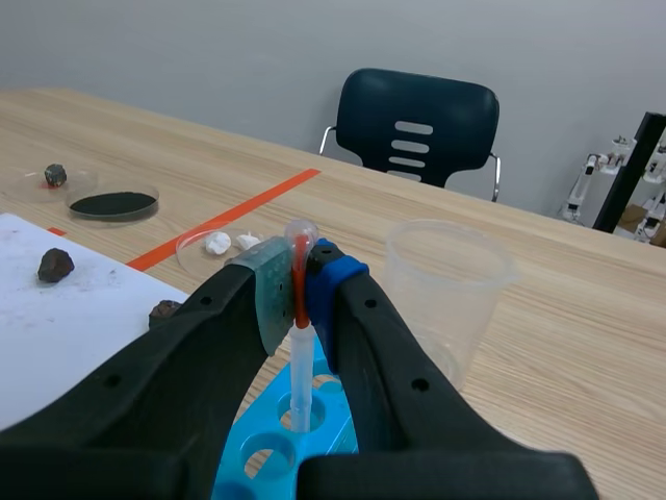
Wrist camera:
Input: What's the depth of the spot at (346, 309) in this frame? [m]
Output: Approx. 0.091 meters
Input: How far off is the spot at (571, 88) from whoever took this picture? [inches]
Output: Approx. 54.6 inches
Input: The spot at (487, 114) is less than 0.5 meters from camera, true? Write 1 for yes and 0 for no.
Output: 0
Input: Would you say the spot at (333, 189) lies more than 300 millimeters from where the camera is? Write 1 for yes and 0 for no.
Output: 1
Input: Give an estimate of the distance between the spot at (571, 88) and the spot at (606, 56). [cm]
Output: Approx. 13.7 centimeters
